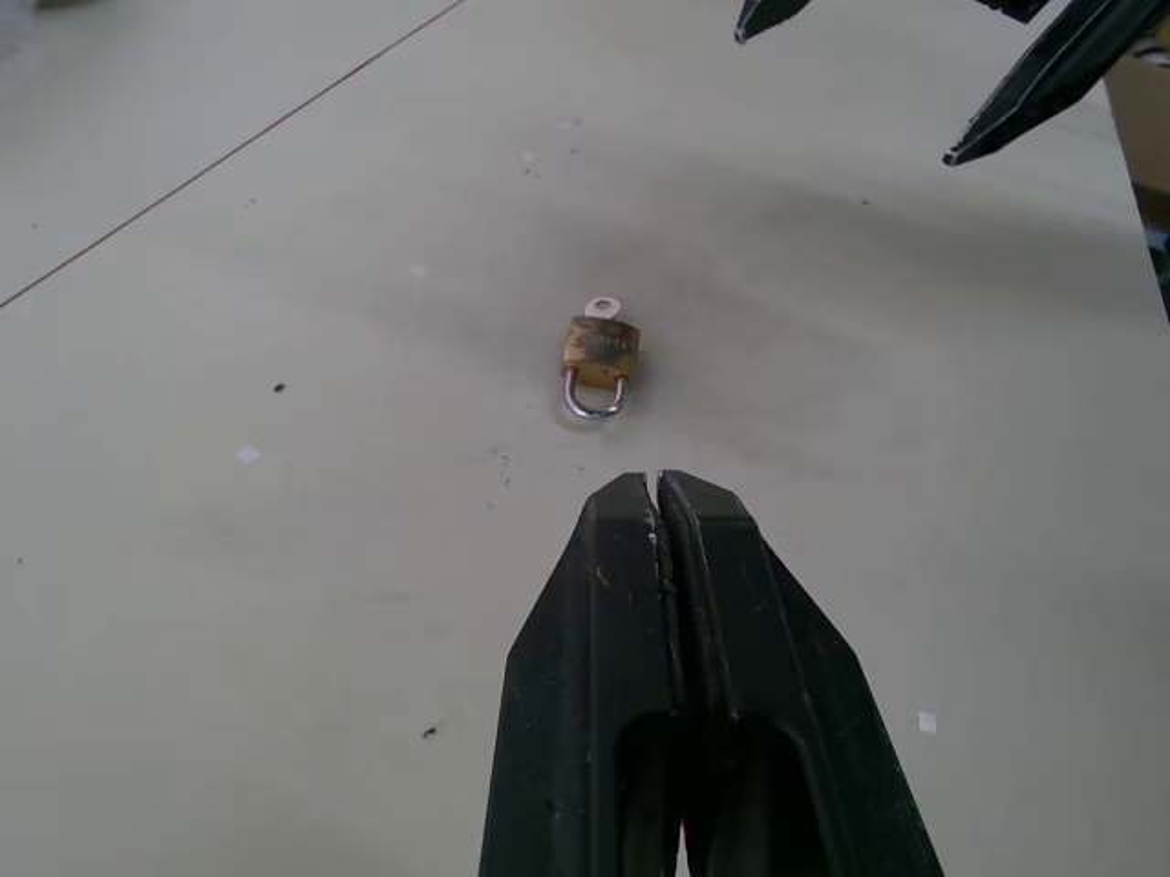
Query: i wonder if the brass padlock is wider than 0.05 meters
Result: No
Query: How far does the brass padlock lie from the point of view of this shot in metres?
Result: 0.227 meters
